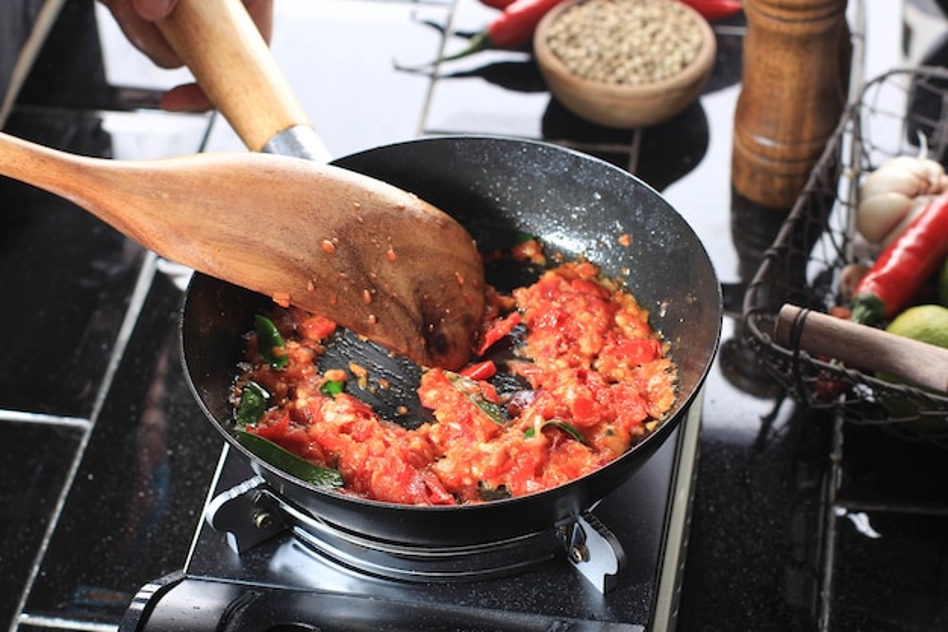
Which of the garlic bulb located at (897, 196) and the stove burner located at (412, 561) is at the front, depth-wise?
The stove burner
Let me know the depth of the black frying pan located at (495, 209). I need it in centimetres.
Approximately 85.1 centimeters
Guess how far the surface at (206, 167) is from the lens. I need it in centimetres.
Approximately 72.2 centimeters
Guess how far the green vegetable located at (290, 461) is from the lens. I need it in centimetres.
Approximately 72.4 centimeters
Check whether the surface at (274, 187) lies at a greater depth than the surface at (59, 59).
No
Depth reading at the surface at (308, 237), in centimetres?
Approximately 74.3 centimeters
